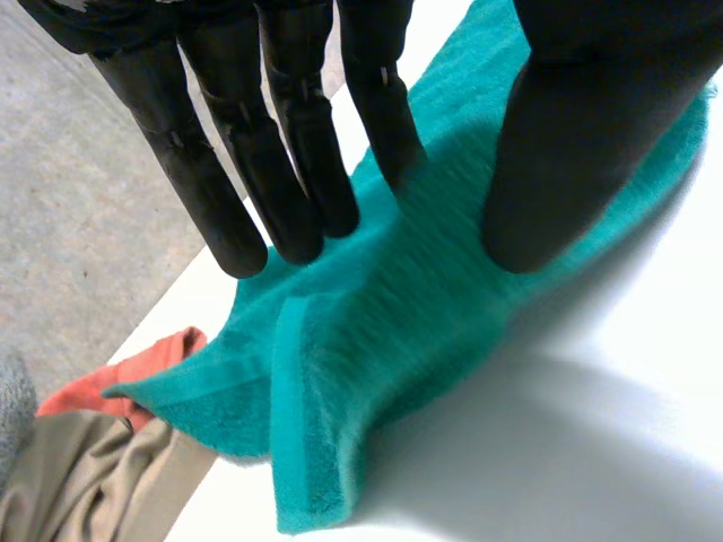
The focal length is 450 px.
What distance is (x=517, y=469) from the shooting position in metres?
0.15

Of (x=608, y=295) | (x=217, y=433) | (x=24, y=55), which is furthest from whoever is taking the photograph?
(x=24, y=55)

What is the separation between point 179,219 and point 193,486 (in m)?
0.49

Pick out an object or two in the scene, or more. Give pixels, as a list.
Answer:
- towel (373, 340)

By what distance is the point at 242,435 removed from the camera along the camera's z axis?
24.9 cm

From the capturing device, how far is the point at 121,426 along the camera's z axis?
0.27 metres

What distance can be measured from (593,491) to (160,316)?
22.82 inches

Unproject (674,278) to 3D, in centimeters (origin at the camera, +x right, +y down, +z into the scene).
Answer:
(11.7, 0.1, 16.5)

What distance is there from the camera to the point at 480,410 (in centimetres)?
17.1

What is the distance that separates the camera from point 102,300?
62.7cm

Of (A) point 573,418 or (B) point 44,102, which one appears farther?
(B) point 44,102

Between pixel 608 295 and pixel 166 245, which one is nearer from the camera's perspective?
pixel 608 295

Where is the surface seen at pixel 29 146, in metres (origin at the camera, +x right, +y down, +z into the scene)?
(-0.424, -0.164, 0.560)

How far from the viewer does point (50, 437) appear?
0.24 metres

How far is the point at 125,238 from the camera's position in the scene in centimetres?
63.4

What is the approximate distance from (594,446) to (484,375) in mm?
48

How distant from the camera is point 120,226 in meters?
0.63

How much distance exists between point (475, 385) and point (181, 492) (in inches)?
7.67
